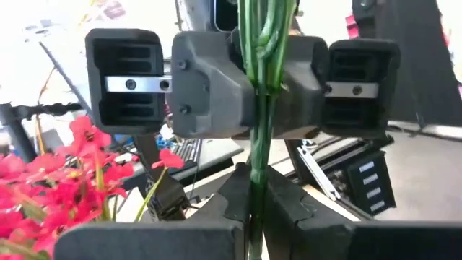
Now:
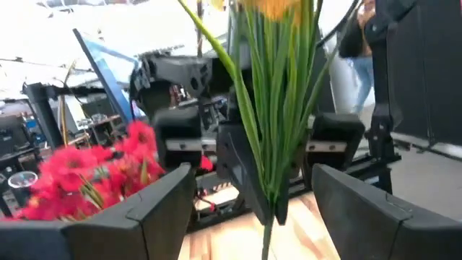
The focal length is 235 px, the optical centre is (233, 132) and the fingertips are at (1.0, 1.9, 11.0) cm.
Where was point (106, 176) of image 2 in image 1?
[52, 185]
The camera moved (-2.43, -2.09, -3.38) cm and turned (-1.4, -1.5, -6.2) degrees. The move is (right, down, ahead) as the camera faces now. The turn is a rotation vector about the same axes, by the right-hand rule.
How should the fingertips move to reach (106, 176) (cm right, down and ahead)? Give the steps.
In image 1: (52, 185)
Lens distortion: small
Corrected for the turn = (52, 185) rotated by (1.4, 1.5, 6.2) degrees = (58, 159)
Parallax in x = 58 - 106 = -48 px
Pixels from centre = 58 - 233 = -175 px
Depth = (focal length * move right - pixels from centre * move ahead) / parallax = (235 * (-2.43) - (-175) * (-3.38)) / (-48) = (-571.05 - 591.5) / (-48) = -1162.55 / (-48) = 24.2 cm
Right of the camera = (x - centre x) * depth / focal length = (106 - 233) * 24.2 / 235 = -13.1 cm
Down from the camera = (y - centre y) * depth / focal length = (176 - 132) * 24.2 / 235 = 4.5 cm
From the fingertips = (right, down, depth) - fingertips = (-13.1, 4.5, 24.2) - (1.0, 1.9, 11.0) = (-14.1, 2.6, 13.2) cm
If I closed now, would that point be between the fingertips? no
